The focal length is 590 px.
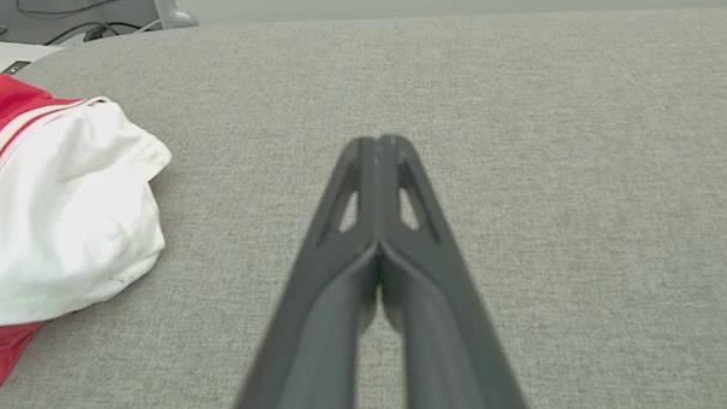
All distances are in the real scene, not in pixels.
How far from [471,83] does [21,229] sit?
259 millimetres

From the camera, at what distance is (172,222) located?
1.011 ft

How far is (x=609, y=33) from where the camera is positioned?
0.409 m

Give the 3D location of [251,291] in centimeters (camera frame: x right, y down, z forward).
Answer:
(-5.1, 3.9, 27.5)

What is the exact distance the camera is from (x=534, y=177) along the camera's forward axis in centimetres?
30.3

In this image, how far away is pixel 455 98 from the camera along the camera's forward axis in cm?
35.6

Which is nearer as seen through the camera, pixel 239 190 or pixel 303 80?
pixel 239 190

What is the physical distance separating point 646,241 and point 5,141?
0.980 feet

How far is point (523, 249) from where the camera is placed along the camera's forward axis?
275 mm

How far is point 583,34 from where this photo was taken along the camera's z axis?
16.07 inches

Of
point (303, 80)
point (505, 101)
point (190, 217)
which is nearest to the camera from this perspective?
point (190, 217)

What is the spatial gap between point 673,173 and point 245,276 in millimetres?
217

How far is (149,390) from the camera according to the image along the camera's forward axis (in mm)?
249

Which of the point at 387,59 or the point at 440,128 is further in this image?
the point at 387,59

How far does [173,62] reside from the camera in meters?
0.429

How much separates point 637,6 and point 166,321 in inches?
24.16

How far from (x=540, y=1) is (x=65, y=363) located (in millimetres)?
600

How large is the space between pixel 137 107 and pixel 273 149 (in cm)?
11.4

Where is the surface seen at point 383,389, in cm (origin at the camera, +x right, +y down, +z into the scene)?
(0.8, 7.0, 23.9)

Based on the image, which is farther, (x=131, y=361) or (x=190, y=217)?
(x=190, y=217)

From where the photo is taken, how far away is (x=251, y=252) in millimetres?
289

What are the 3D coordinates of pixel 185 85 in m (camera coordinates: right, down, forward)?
(-0.124, -0.083, 0.400)

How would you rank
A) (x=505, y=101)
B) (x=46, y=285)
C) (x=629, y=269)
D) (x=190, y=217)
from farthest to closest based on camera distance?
(x=505, y=101) → (x=190, y=217) → (x=629, y=269) → (x=46, y=285)
